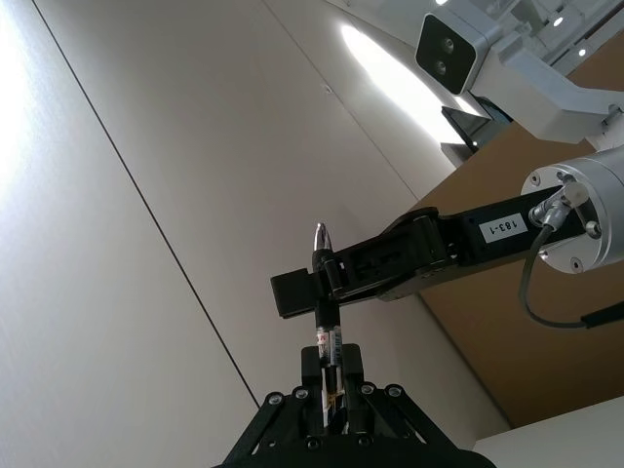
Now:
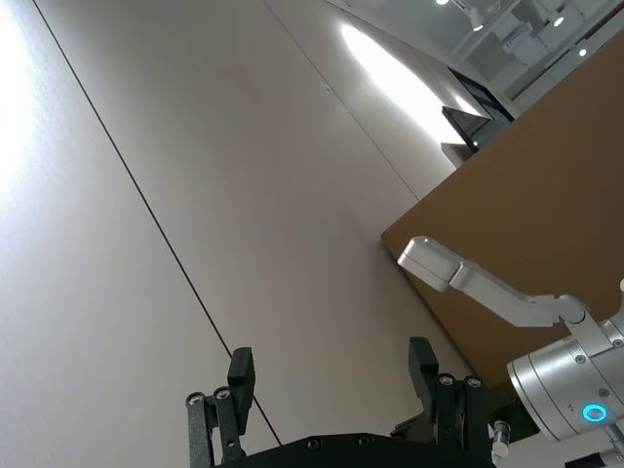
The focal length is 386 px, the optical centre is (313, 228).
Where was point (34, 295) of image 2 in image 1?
[33, 296]
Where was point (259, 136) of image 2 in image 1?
[259, 136]
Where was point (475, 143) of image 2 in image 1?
[474, 143]
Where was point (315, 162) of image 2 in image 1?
[315, 162]
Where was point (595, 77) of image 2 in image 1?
[595, 77]
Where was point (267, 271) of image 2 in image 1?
[267, 271]
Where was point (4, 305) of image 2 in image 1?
[3, 306]
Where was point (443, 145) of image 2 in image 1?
[442, 145]
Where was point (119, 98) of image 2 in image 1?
[118, 99]
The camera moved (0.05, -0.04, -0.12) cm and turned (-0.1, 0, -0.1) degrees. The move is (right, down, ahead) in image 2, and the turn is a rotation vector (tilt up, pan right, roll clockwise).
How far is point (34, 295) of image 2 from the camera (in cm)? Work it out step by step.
Match in image 1: (33, 296)
Lens distortion: small
Corrected for the turn = (33, 296) rotated by (0.1, 0, 0.1) degrees = (33, 295)
Parallax in x = 33 - 34 = -1 px, too small to triangulate
Depth ≈ 48.3 cm
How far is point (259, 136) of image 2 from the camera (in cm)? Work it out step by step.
Match in image 1: (259, 136)
Lens distortion: small
Corrected for the turn = (259, 136) rotated by (0.1, 0, 0.1) degrees = (259, 135)
Parallax in y = 135 - 136 = -1 px, too small to triangulate
Depth ≈ 100.1 cm
